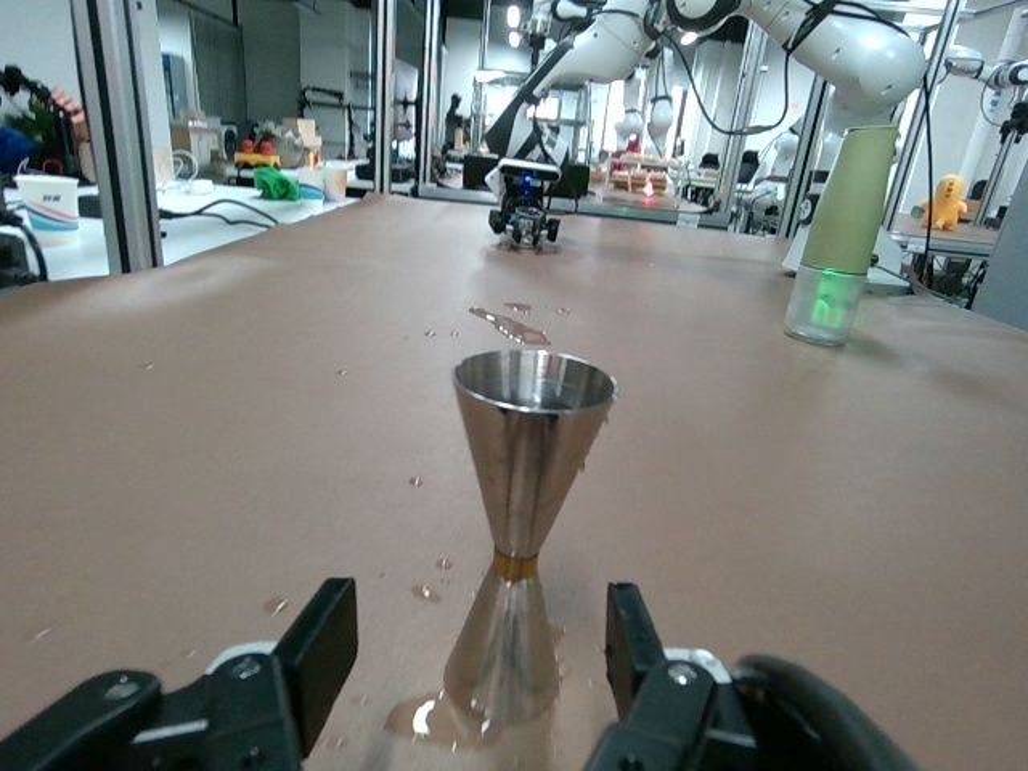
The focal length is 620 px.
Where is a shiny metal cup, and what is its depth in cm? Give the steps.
Position in the image: (493, 667)
Endpoints: (524, 720), (535, 350)
Size in the image = sqrt((535 - 524)^2 + (720 - 350)^2) = 370 px
Actual size: about 12.5 cm
Depth = focal length * actual size / size in the image = 620 * 12.5 / 370 = 20.9 cm
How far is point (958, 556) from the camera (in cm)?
32.8
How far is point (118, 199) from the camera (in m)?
0.626
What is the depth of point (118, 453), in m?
0.343
